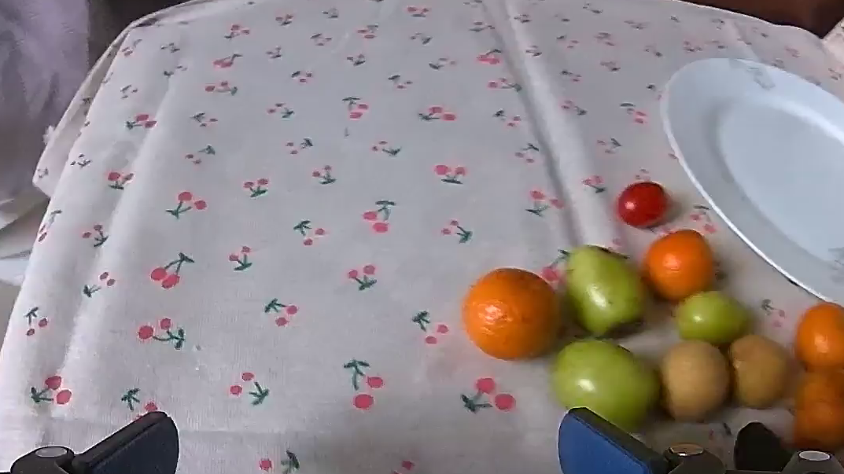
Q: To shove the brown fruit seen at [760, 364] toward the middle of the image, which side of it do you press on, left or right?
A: right
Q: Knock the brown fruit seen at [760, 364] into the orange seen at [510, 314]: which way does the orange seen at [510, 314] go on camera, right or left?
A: left
